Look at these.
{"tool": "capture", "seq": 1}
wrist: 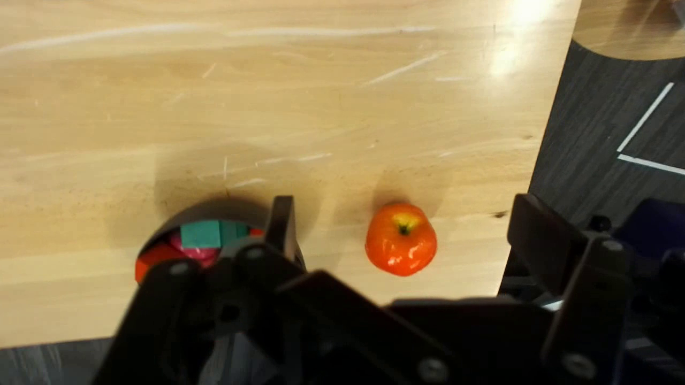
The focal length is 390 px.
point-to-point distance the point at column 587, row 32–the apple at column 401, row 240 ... 38 cm
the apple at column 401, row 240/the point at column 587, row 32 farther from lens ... The point at column 587, row 32
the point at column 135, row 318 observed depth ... 9 cm
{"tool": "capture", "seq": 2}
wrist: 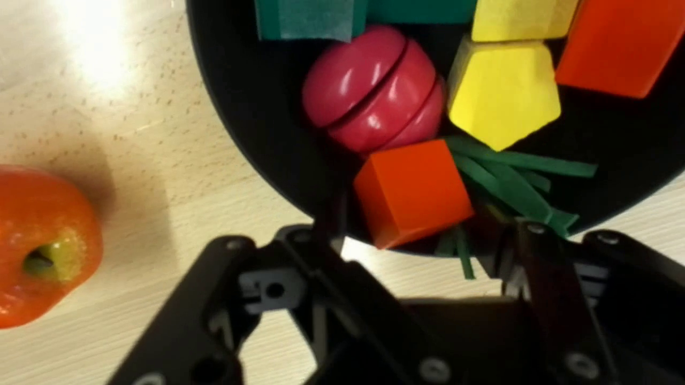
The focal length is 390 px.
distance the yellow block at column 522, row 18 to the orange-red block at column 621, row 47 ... 3 cm
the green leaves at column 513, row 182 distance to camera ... 15 cm
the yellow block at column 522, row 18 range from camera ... 14 cm
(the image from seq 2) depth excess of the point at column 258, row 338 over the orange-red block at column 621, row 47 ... 13 cm
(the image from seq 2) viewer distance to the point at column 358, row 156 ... 17 cm
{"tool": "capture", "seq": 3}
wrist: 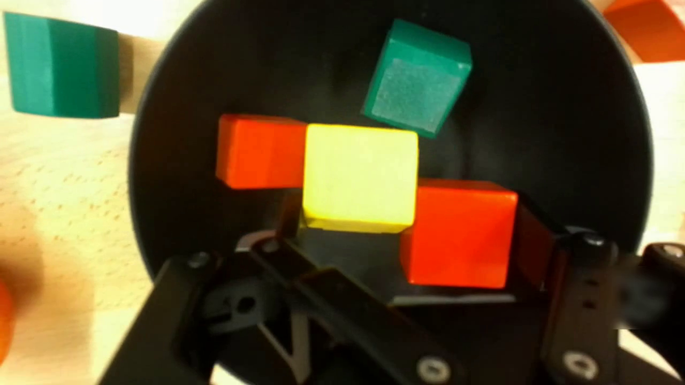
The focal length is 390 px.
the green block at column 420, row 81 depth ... 15 cm
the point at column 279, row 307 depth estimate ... 12 cm
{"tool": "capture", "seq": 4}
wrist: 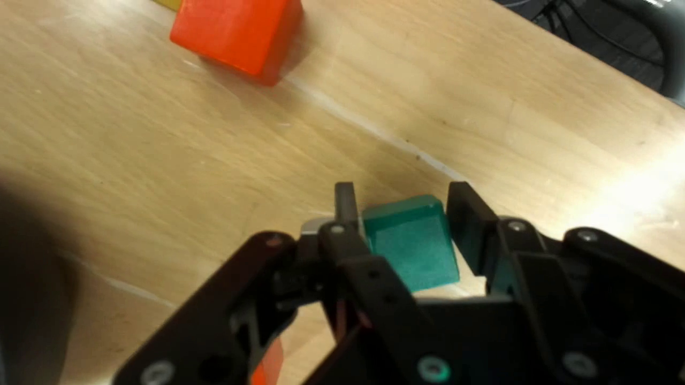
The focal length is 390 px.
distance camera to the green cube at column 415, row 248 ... 17 cm
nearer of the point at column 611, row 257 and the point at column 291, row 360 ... The point at column 611, row 257
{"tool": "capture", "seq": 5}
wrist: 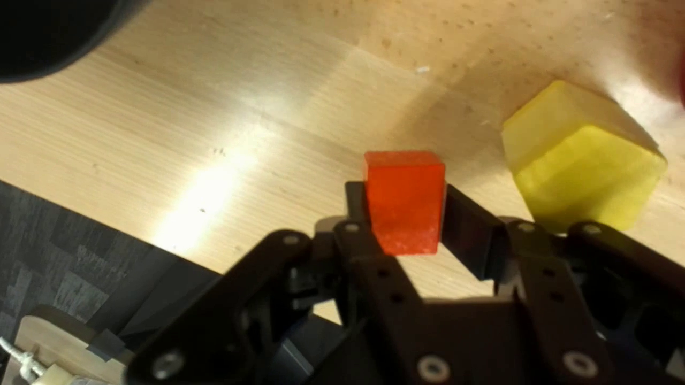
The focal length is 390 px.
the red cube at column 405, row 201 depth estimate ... 15 cm
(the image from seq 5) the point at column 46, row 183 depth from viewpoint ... 25 cm
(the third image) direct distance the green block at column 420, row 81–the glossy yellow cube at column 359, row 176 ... 4 cm
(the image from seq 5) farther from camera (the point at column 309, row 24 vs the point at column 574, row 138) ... The point at column 309, row 24
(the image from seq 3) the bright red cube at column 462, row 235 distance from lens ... 15 cm
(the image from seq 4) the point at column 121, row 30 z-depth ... 19 cm
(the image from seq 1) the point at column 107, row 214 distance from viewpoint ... 42 cm
